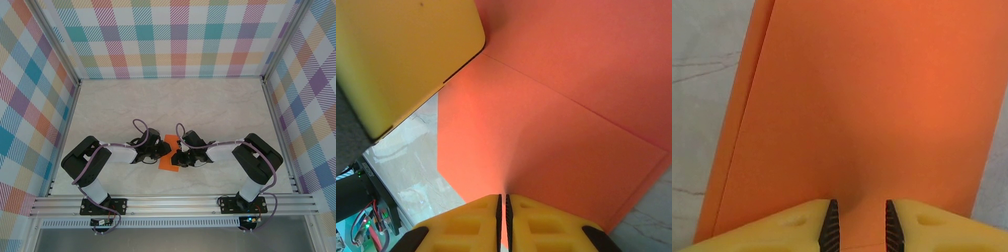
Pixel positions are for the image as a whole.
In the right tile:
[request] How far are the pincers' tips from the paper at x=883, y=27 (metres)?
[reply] ~0.045 m.
